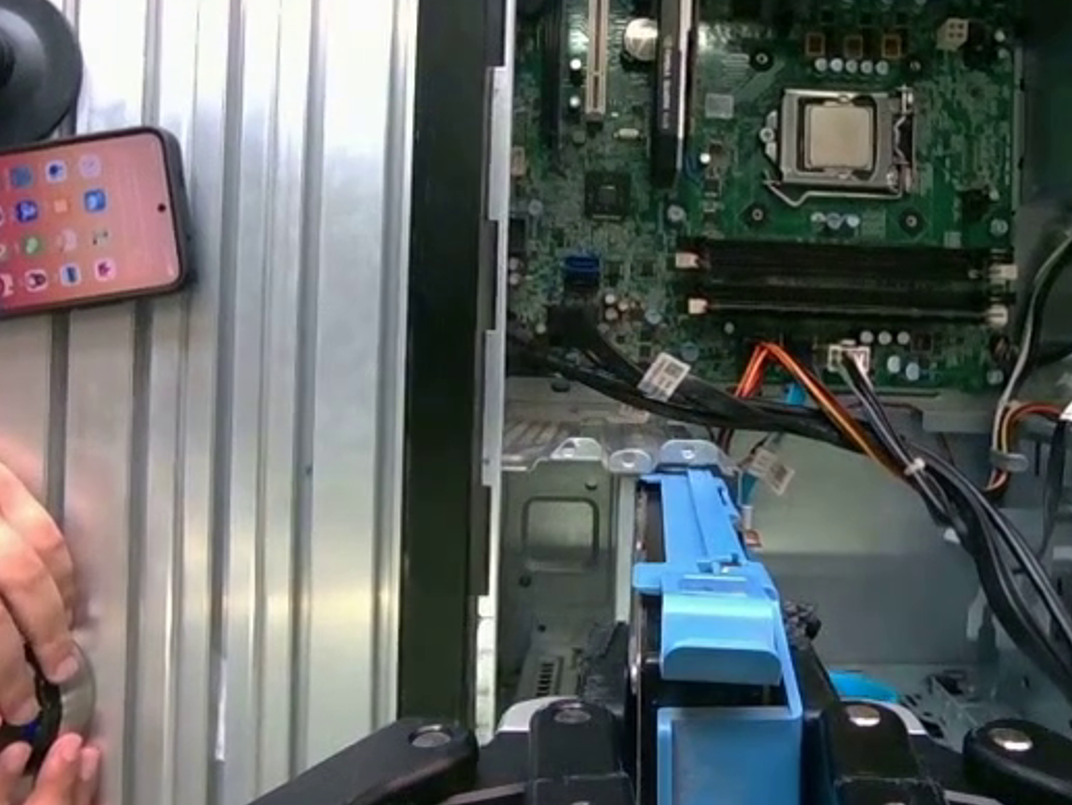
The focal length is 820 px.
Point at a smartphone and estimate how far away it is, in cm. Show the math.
Position in the image: (81, 210)
Edge pixels: (70, 139), (91, 304)
Size in the image = √((91 − 70)² + (304 − 139)²) = 166 px
Real size ≈ 7.8 cm
Depth = focal length × real size ÷ size in the image = 820 × 7.8 ÷ 166 = 38.5 cm
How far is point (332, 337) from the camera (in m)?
0.397
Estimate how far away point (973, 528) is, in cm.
32.3
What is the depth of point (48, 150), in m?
0.380
